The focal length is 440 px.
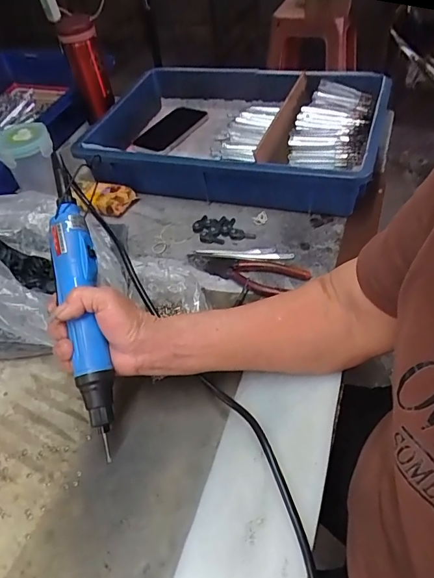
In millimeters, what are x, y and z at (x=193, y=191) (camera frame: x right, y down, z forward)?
(-33, -137, 620)

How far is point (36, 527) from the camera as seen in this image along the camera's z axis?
14.70 inches

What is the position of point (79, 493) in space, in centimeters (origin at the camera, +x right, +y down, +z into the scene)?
(-12.1, 17.9, 38.6)

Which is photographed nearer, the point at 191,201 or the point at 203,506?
the point at 203,506

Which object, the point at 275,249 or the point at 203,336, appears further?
the point at 275,249

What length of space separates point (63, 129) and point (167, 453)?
1.874 feet

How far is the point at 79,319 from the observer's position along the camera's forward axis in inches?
15.06

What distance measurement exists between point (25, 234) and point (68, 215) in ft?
0.50

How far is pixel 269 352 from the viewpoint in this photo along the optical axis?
0.39 meters

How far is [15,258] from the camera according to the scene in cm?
53.2

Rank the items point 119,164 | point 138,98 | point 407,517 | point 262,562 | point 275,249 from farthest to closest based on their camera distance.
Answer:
point 138,98 > point 119,164 > point 275,249 > point 262,562 > point 407,517

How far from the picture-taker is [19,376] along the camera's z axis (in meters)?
0.48

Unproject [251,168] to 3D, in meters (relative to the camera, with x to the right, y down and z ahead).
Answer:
(0.042, -0.149, 0.544)

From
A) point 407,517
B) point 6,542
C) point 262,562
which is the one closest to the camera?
point 407,517

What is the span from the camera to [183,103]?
756mm

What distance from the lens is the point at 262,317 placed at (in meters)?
0.39

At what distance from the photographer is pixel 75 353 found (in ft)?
1.26

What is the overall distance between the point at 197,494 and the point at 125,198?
41.3cm

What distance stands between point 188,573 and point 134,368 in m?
0.16

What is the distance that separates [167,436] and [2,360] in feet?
0.70

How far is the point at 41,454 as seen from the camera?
1.361 ft

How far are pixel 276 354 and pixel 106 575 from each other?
8.66 inches

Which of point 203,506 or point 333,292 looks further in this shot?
point 333,292
